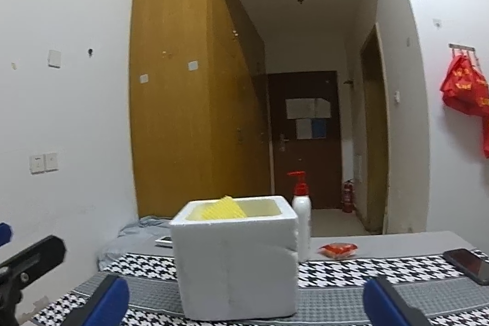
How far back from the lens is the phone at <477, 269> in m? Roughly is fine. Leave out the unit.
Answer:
0.41
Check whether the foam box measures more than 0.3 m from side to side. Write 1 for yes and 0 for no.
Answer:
0
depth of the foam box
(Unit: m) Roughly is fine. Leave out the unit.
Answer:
0.39
